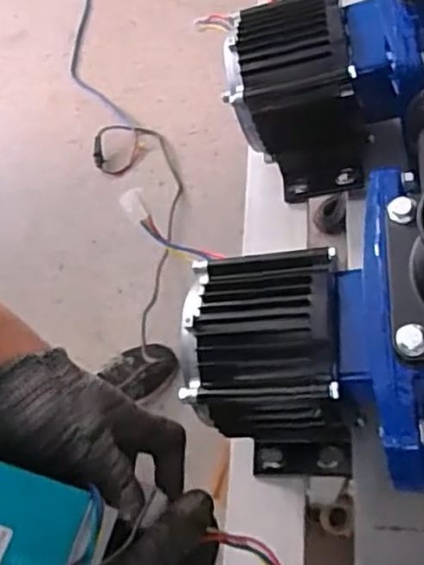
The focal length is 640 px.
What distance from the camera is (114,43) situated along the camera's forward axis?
1.658 m

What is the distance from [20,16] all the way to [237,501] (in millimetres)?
1628

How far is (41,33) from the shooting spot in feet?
5.730

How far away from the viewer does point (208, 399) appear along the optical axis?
1.453 feet

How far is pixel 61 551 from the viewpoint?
1.189 feet

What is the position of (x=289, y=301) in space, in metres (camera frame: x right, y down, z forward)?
(0.053, 0.012, 0.433)

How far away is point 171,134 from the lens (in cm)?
157.3

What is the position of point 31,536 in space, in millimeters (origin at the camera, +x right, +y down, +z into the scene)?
(-92, 131, 358)

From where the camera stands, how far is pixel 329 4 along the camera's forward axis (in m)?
0.525

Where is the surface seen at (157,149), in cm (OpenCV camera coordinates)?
(-12.9, -32.3, 152.9)

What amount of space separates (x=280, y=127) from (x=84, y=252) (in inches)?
36.79

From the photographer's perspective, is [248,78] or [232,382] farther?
[248,78]

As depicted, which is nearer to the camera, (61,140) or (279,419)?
(279,419)

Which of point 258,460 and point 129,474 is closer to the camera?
point 129,474

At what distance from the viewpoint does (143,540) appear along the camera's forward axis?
0.413 metres

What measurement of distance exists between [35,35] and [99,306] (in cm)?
83.8

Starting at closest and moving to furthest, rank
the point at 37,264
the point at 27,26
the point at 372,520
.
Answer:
the point at 372,520, the point at 37,264, the point at 27,26

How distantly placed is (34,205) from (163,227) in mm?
309

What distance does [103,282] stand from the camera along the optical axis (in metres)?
1.410

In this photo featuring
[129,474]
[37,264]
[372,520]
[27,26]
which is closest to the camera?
[129,474]

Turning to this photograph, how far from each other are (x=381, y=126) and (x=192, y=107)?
1066mm

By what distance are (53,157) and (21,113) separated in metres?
0.169

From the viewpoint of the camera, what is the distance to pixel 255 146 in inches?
22.96
